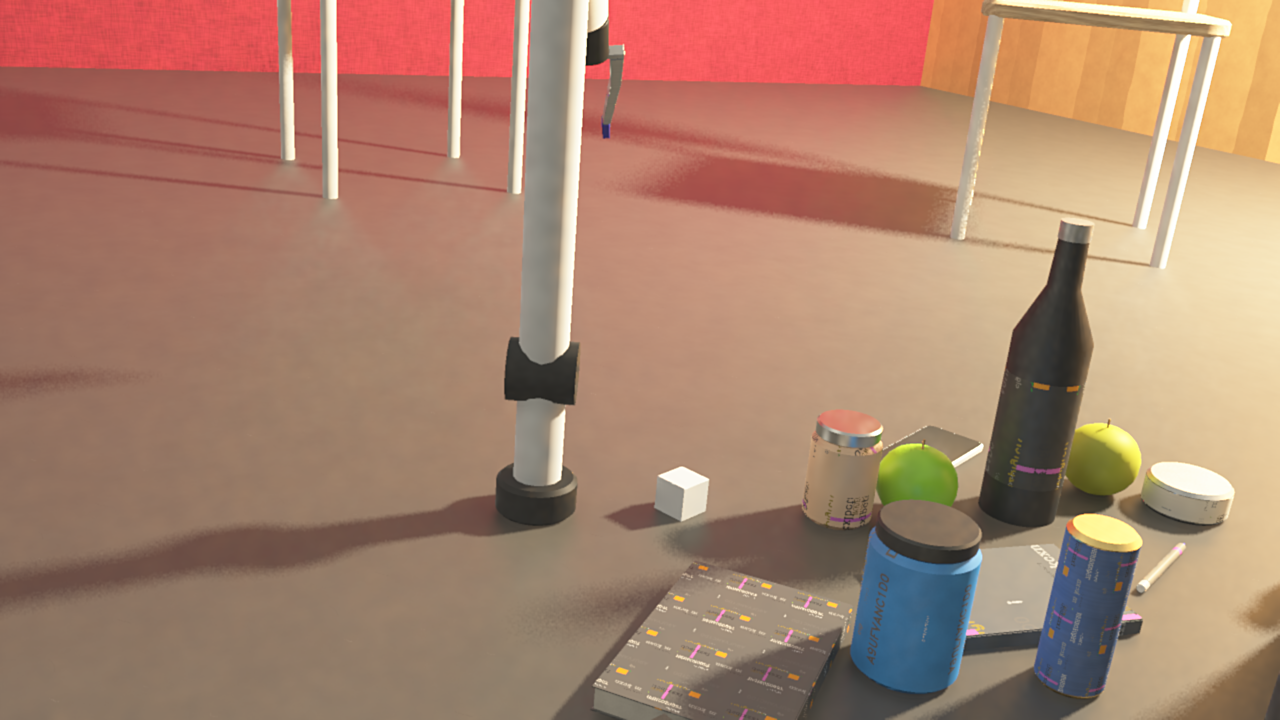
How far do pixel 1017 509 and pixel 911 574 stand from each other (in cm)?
35.7

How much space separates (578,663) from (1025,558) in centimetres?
44.1

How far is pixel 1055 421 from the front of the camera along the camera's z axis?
110.8 centimetres

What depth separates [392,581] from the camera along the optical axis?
96.1 centimetres

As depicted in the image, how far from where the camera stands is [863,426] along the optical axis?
1092 millimetres

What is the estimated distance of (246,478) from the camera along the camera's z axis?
43.78 inches

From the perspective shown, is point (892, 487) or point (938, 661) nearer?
point (938, 661)

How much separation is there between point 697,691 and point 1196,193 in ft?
9.03

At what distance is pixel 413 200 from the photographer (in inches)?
89.20

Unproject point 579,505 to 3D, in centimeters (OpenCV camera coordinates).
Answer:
(-5.8, 14.0, 111.5)

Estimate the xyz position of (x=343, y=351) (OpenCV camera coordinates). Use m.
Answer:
(-0.372, -0.011, 1.455)

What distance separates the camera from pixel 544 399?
1.04 meters

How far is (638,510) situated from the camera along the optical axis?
1.11 m

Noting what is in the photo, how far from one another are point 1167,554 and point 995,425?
0.20m

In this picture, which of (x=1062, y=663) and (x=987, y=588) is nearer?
(x=1062, y=663)

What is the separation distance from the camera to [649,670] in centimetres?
83.8

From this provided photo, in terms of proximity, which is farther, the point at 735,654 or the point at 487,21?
the point at 487,21

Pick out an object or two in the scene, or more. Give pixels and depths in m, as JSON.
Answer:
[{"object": "jar", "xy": [916, 596], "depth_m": 0.837}]
